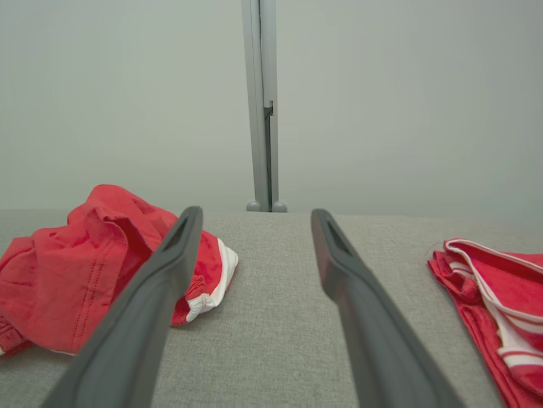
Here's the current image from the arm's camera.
Which is further into the scene, point 89,151 or point 470,66?
point 89,151

Can you tell how much farther the camera is from point 191,19 than from point 137,210? Round it.
33 cm

From point 191,19, how far is point 108,234? Round it.
56 cm

What's the z-distance of point 108,234 from the camera? Round it.
20 cm

what is distance of point 50,44 to the camera
Round it.
63 cm

